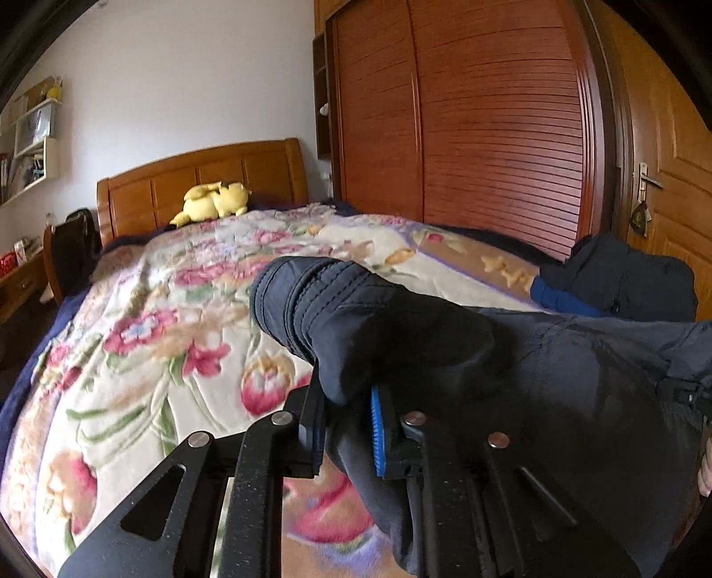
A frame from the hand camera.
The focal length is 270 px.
- Please estimate how far the spot at pixel (240, 221) lies from the spot at pixel (424, 186). In inches, please. Leave out the unit.
= 35.6
- Tell me how much more distant the spot at pixel (424, 186) is than the spot at pixel (261, 365). In inches, please. Leave out the unit.
= 23.9
- Can you tell if the spot at pixel (240, 221) is more than 30 in away from the camera?
= Yes
- How far is the spot at pixel (135, 345) away from the spot at pixel (337, 104)? In inches, please. Leave out the unit.
= 61.2
- Which object, the spot at pixel (135, 345) or the spot at pixel (203, 113), has more distance to the camera?
= spot at pixel (203, 113)
